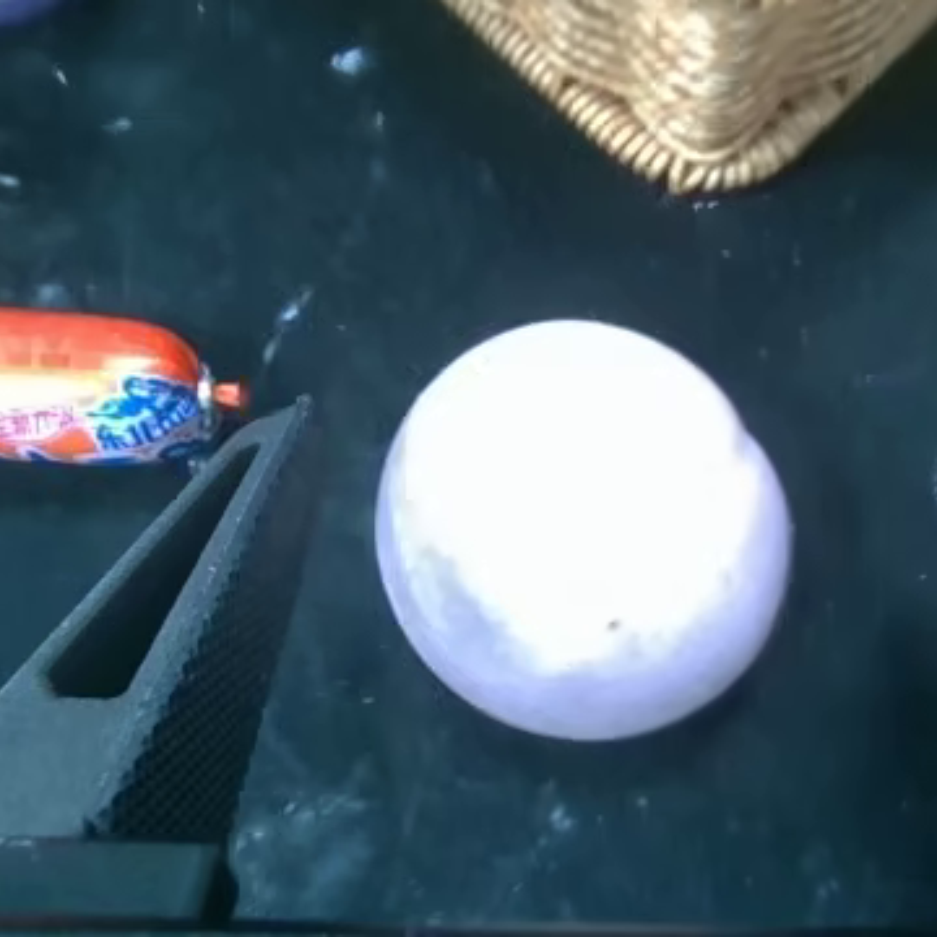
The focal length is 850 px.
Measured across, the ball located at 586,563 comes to 6.6 centimeters.
